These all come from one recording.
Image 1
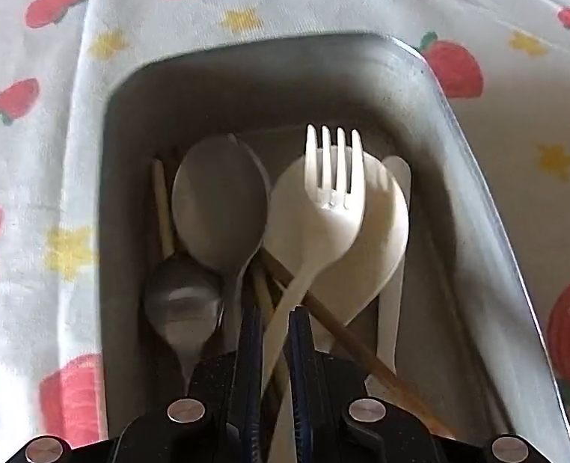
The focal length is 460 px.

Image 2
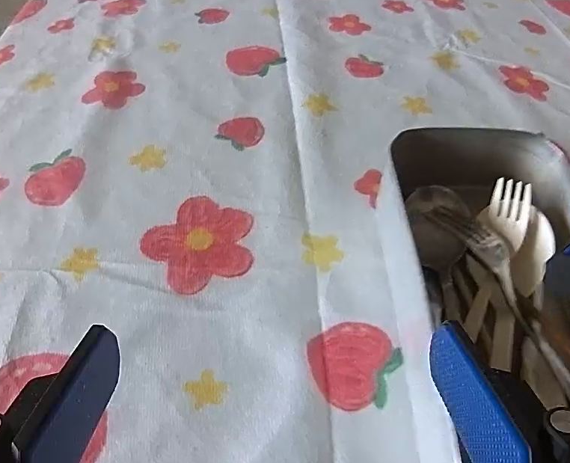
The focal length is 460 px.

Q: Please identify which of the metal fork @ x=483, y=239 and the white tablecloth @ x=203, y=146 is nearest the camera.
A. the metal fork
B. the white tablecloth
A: A
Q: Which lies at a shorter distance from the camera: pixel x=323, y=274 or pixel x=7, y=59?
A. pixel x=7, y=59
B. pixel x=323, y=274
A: B
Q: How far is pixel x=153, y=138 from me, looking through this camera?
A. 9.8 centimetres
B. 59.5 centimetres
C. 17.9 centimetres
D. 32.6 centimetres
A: D
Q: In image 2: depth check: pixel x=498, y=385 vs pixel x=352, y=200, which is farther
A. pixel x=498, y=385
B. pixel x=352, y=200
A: B
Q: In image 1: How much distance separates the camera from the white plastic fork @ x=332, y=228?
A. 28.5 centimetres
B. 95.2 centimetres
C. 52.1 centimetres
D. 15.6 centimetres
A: D
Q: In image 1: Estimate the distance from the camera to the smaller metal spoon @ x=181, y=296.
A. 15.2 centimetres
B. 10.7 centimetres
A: A
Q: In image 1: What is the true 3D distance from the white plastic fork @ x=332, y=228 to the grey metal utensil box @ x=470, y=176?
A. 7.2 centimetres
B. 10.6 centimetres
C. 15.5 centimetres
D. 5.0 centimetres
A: D
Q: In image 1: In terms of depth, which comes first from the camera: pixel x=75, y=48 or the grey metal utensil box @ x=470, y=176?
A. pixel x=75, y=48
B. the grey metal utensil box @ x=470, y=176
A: B
